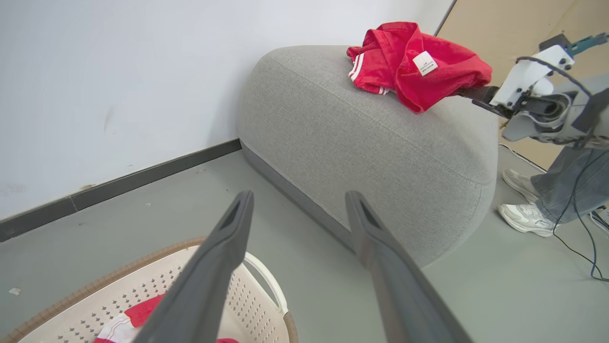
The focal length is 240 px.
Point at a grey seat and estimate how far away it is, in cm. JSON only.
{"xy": [335, 141], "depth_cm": 44.3}
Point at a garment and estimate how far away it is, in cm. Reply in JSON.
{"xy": [386, 72], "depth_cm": 41.5}
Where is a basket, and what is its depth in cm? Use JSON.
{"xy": [257, 322], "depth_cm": 35.4}
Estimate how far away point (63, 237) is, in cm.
43.2
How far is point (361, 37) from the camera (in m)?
0.893
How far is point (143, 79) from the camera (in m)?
0.423
